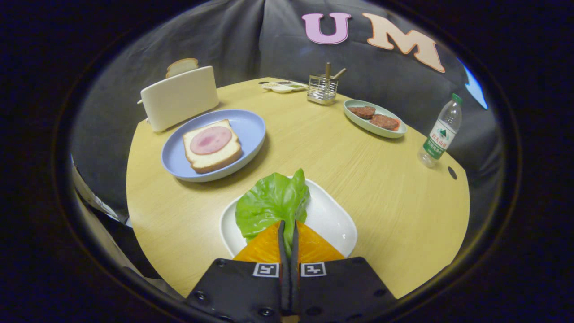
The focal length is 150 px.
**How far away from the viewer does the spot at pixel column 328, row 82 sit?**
About 35.6cm from the camera.

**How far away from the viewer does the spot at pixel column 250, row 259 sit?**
About 7.7cm from the camera.

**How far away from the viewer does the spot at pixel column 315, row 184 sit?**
About 20.4cm from the camera.

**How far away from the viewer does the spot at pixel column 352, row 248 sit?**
About 13.9cm from the camera.

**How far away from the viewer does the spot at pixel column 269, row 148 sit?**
About 26.7cm from the camera.

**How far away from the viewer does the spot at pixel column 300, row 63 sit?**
About 62.1cm from the camera.

